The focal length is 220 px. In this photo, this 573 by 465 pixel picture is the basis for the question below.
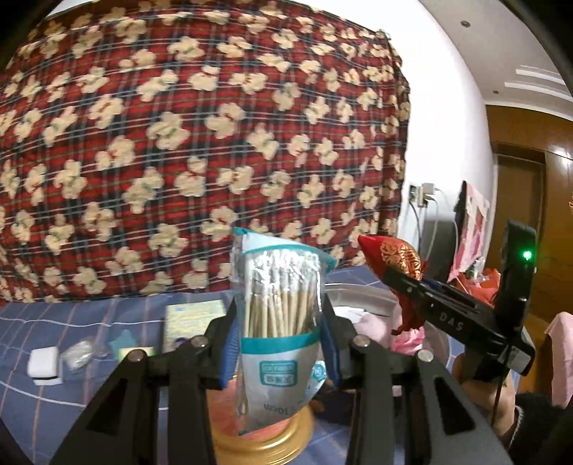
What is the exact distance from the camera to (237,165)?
41.4 cm

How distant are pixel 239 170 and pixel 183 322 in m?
0.302

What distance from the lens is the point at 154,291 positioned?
405 mm

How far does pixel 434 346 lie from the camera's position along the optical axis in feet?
0.870

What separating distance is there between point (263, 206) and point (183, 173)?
0.190 metres

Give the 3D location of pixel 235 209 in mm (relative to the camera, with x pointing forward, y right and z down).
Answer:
(441, -92, -73)

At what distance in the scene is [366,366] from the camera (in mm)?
64

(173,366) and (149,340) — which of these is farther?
(149,340)

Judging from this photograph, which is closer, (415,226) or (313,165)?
(313,165)

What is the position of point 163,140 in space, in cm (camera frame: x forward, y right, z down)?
(31.8, -20.8, -18.5)

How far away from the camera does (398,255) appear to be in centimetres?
20.1

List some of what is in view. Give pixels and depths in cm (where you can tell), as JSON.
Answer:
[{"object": "blue checked cloth", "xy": [72, 322]}, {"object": "pale green tissue pack", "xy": [193, 315], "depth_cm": 28.7}, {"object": "white pack", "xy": [43, 365]}, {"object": "crumpled clear wrapper", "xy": [79, 354]}, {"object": "round gold-rimmed tin", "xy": [265, 436]}, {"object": "pouch", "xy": [399, 256], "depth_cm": 20.0}]

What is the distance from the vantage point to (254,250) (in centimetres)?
10.6

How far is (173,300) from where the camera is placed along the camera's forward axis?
40.2 centimetres

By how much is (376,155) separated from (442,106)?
76.7 centimetres

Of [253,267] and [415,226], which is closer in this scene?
[253,267]

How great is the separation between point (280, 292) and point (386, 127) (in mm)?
745

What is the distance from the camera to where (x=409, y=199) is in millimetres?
781
